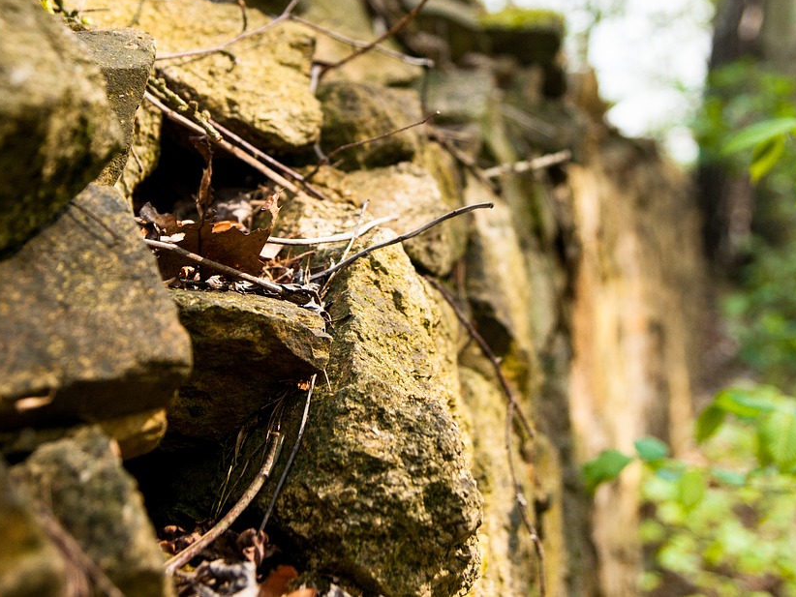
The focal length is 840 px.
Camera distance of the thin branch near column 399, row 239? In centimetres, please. Approx. 64.4 centimetres.
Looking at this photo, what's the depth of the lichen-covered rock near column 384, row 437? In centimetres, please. Approx. 55.8 centimetres.
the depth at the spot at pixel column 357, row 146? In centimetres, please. Approx. 82.0 centimetres.
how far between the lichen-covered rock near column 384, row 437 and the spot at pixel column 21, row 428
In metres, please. Approx. 0.239 metres.
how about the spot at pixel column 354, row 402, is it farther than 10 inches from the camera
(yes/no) Yes.
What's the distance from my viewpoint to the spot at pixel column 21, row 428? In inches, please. Approx. 16.8 inches.
